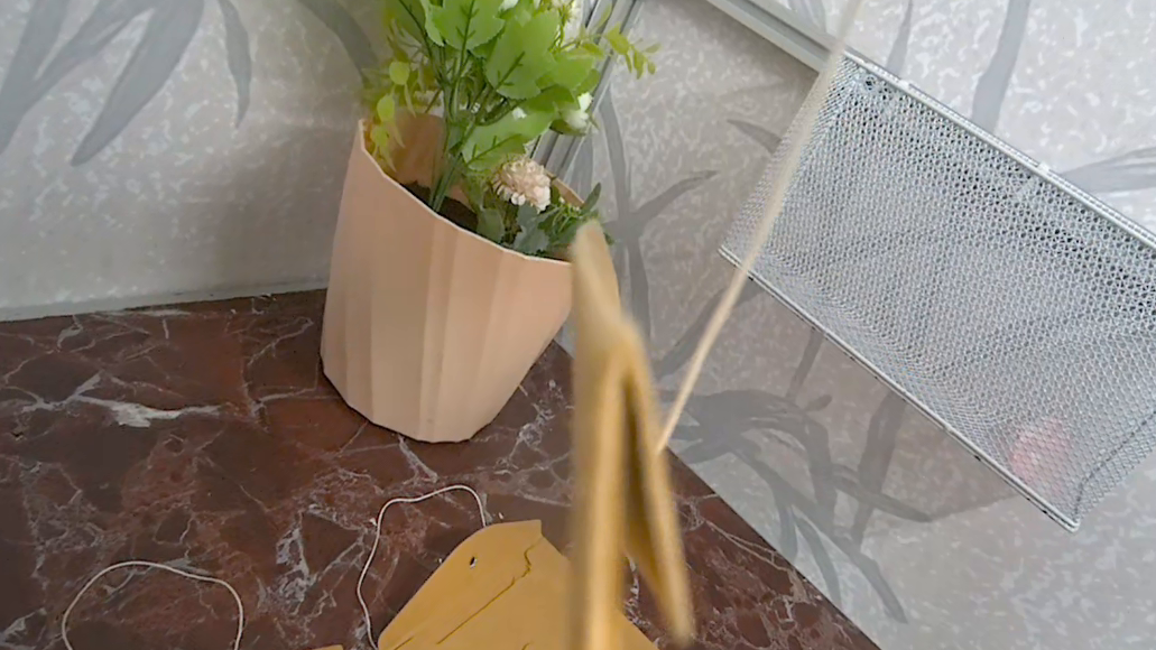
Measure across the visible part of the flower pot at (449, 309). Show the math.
True span ≈ 16.1 cm
Edge pixels: (333, 253), (522, 377)
Span in the image = √((522 - 333)² + (377 - 253)²) = 226 px
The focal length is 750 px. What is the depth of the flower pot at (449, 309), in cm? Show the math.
Depth = focal length × true span / span in the image = 750 × 16.1 / 226 = 53.4 cm
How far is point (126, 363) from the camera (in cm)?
52.0
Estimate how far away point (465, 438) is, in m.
0.630
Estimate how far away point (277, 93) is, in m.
0.596
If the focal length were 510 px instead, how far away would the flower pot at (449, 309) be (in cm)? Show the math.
Depth = focal length × true span / span in the image = 510 × 16.1 / 226 = 36.3 cm
